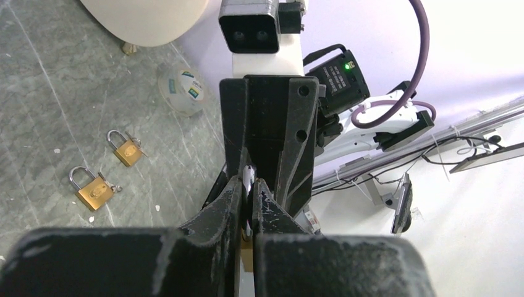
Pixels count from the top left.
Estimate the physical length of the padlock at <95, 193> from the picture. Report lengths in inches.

I make the padlock at <95, 193> about 2.3 inches.

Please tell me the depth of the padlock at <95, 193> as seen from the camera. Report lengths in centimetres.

33.5 centimetres.

